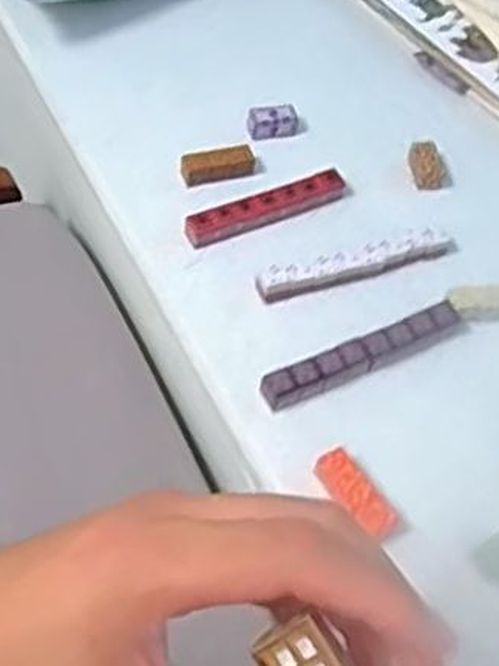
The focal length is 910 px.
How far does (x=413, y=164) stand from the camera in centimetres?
82.5

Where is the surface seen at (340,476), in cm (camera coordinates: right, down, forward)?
(6.0, 9.5, 62.0)

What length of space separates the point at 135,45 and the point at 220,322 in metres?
0.352

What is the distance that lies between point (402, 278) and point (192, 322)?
0.177 metres

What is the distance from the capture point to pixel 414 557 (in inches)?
24.30

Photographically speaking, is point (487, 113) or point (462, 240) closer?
point (462, 240)

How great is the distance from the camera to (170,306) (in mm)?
740

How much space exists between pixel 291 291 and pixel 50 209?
0.517m

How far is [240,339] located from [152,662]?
1.464 feet

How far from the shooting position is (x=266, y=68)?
2.873 feet

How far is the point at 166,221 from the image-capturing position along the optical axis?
766mm

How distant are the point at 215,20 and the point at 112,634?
77.3 centimetres

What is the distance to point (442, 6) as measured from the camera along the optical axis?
3.084ft

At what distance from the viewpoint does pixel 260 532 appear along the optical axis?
0.866 feet

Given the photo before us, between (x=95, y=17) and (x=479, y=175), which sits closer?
(x=479, y=175)

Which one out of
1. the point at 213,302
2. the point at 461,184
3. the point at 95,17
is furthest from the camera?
the point at 95,17

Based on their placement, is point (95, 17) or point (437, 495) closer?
point (437, 495)

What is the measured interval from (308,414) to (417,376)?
0.092 metres

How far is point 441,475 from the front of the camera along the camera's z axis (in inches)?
25.62

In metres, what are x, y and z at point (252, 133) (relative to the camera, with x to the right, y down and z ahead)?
(0.003, -0.185, 0.831)

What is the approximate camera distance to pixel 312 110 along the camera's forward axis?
854 mm

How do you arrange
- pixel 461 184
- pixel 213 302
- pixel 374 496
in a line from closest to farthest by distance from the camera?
pixel 374 496, pixel 213 302, pixel 461 184

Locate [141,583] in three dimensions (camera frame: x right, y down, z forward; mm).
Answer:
(-31, 71, 264)
